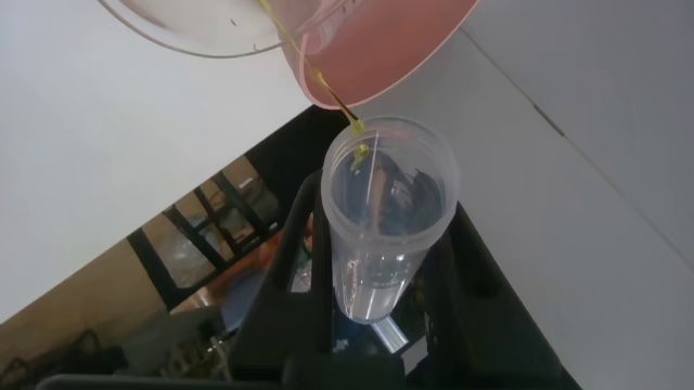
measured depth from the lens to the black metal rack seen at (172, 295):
84.3 cm.
